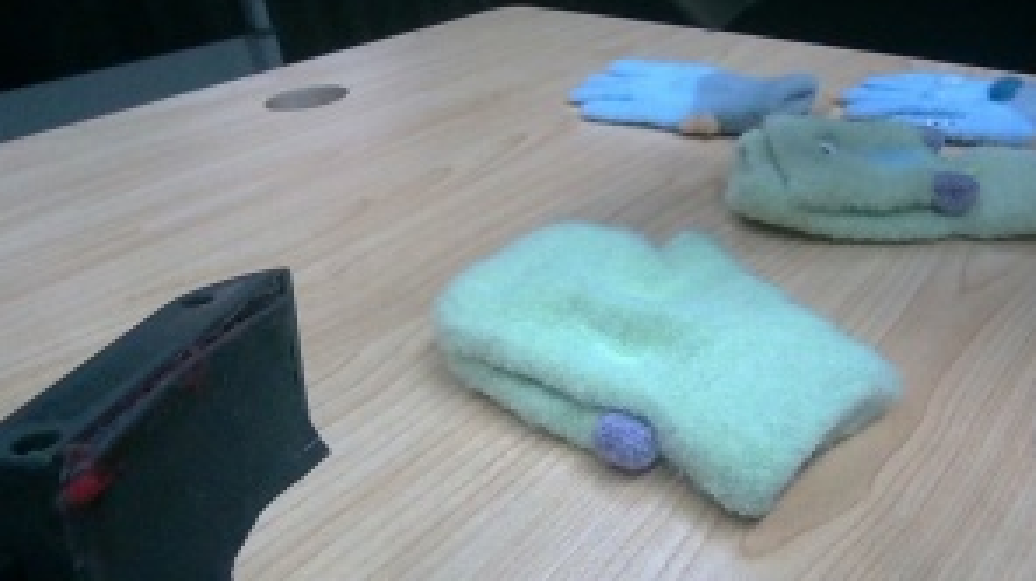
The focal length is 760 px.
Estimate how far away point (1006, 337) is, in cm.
21.8
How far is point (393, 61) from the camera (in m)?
0.530
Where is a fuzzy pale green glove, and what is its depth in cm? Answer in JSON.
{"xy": [845, 180], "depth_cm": 25.9}
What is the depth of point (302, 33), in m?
1.675
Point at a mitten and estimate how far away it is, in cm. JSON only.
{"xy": [621, 337], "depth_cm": 20.1}
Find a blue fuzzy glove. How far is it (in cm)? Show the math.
Pixel: (680, 96)
Endpoints: (575, 90), (809, 108)
Size in the image = √((809 − 575)² + (108 − 90)²) = 235 px
Actual size ≈ 12.7 cm
Distance = focal length × actual size ÷ size in the image = 760 × 12.7 ÷ 235 = 41.1 cm
